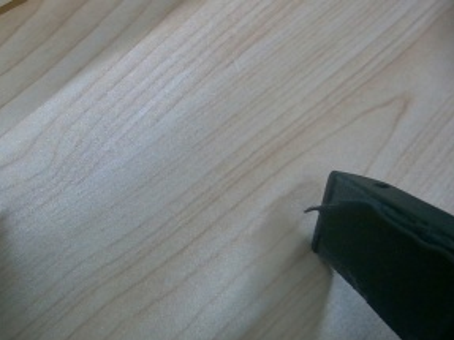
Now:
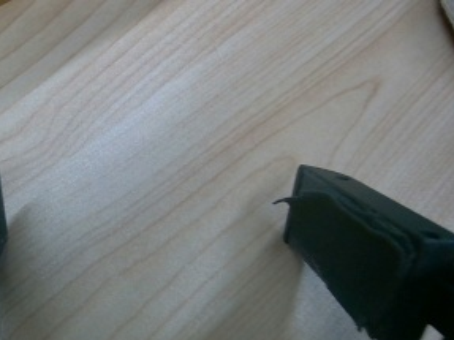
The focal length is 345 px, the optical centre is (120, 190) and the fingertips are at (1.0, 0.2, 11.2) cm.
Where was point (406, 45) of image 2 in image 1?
[436, 57]
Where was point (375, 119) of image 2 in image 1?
[406, 140]
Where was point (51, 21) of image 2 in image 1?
[56, 31]
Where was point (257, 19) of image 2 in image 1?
[275, 29]
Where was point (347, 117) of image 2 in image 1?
[375, 138]
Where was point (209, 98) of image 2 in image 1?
[227, 117]
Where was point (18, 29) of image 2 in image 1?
[20, 40]
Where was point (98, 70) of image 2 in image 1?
[108, 86]
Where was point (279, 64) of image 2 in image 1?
[301, 78]
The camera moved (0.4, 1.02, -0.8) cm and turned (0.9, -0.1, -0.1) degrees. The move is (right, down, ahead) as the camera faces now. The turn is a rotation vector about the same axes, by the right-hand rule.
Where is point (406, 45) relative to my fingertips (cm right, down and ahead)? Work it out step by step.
In image 1: (436, 57)
Lens distortion: small
Corrected for the turn = (436, 57) rotated by (-0.9, 0.1, 0.1) degrees = (435, 64)
Parallax in x = 435 - 406 = 29 px
Pixels from centre = 435 - 120 = 315 px
Depth = (focal length · move right - pixels from centre · move ahead) / parallax = (345 · 0.4 - 315 · (-0.8)) / 29 = (138 - (-252)) / 29 = 390 / 29 = 13.4 cm
Right of the camera = (x - centre x) · depth / focal length = (406 - 120) · 13.4 / 345 = 11.1 cm
Down from the camera = (y - centre y) · depth / focal length = (45 - 190) · 13.4 / 345 = -5.6 cm
From the fingertips = (right, down, depth) - fingertips = (11.1, -5.6, 13.4) - (1.0, 0.2, 11.2) = (10.1, -5.8, 2.2) cm
Between the fingers? no
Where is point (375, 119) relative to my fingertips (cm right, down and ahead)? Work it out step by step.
In image 1: (406, 140)
Lens distortion: small
Corrected for the turn = (406, 140) rotated by (-0.9, 0.1, 0.1) degrees = (406, 146)
Parallax in x = 406 - 375 = 31 px
Pixels from centre = 406 - 120 = 286 px
Depth = (focal length · move right - pixels from centre · move ahead) / parallax = (345 · 0.4 - 286 · (-0.8)) / 31 = (138 - (-228.8)) / 31 = 366.8 / 31 = 11.8 cm
Right of the camera = (x - centre x) · depth / focal length = (375 - 120) · 11.8 / 345 = 8.7 cm
Down from the camera = (y - centre y) · depth / focal length = (119 - 190) · 11.8 / 345 = -2.4 cm
From the fingertips = (right, down, depth) - fingertips = (8.7, -2.4, 11.8) - (1.0, 0.2, 11.2) = (7.7, -2.6, 0.6) cm
Between the fingers? no
